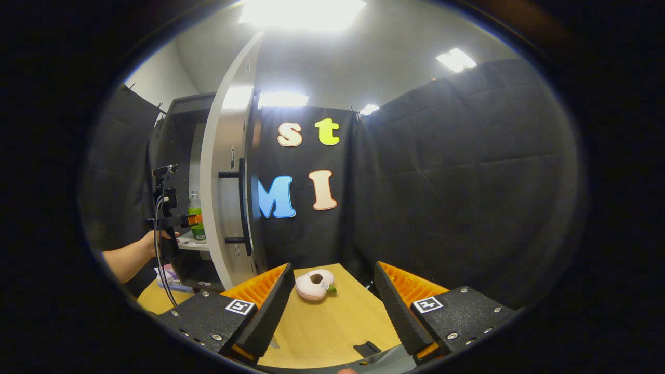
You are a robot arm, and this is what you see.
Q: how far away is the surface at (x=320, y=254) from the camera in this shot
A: 33.0 cm
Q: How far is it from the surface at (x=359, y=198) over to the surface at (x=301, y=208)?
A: 11.3 cm
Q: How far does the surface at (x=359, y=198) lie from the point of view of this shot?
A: 32.7 cm
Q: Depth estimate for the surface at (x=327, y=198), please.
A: 33.0 cm
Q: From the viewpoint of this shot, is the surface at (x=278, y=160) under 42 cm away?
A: yes
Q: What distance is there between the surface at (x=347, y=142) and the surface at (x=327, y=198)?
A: 14.9 cm
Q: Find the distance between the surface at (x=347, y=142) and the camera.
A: 35.2 cm
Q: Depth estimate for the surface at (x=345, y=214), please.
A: 34.0 cm
